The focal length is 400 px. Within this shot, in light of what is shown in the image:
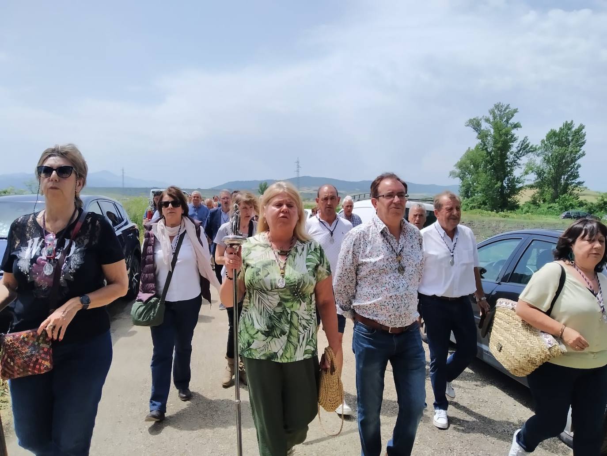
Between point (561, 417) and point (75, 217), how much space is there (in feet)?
10.6

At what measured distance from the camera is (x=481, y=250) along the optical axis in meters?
5.06

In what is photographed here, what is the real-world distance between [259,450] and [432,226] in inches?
94.7

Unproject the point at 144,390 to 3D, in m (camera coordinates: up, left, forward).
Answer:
(-1.67, 1.64, 4.11)

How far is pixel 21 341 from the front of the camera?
201 centimetres

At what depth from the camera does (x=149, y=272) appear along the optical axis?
364 cm

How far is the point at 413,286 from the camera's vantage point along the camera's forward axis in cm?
267

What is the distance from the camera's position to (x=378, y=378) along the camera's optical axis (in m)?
2.66

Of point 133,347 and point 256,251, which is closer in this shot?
point 256,251

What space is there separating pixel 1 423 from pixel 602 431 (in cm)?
352

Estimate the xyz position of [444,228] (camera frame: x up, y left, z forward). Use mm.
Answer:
(-4, -1291, 3656)

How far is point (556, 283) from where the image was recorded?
256 cm

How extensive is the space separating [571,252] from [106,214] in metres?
6.73

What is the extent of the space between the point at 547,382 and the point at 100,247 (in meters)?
2.89

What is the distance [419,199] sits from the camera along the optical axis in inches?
596

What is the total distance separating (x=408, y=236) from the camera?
2771 mm

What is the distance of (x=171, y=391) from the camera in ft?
13.4

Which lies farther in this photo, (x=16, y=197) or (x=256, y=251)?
(x=16, y=197)

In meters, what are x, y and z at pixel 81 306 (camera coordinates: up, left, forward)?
(-0.41, 1.16, 2.09)

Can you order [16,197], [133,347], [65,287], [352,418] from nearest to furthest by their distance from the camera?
1. [65,287]
2. [352,418]
3. [133,347]
4. [16,197]

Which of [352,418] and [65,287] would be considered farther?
[352,418]

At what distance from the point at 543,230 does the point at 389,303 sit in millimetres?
2542

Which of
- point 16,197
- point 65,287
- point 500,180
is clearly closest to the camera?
point 65,287
